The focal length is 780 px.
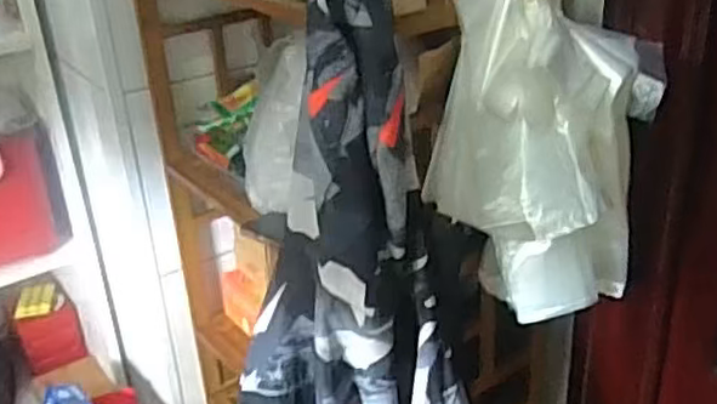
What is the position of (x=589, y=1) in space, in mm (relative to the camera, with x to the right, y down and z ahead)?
(254, -220, 824)

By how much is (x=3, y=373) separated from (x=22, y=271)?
1.000 ft

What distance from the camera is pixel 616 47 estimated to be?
75.2 centimetres

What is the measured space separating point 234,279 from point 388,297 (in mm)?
568

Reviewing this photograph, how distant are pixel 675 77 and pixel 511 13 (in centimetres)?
19.7

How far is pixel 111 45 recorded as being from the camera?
3.541 ft

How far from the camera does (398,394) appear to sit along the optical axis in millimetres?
789

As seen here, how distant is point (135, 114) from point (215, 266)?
0.29 meters

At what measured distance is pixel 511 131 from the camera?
764mm

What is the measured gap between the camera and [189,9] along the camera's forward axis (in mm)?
1133

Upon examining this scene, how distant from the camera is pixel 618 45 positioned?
757mm

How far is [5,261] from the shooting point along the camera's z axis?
4.433 ft

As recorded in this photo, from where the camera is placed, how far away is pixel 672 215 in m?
0.85

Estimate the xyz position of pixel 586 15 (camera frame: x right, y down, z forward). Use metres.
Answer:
(0.255, -0.209, 0.837)

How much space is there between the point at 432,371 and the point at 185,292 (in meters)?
0.60

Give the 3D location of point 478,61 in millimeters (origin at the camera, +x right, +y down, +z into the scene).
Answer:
(118, -137, 744)

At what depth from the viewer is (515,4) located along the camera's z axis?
74.4 cm

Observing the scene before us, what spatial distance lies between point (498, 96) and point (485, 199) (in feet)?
0.35
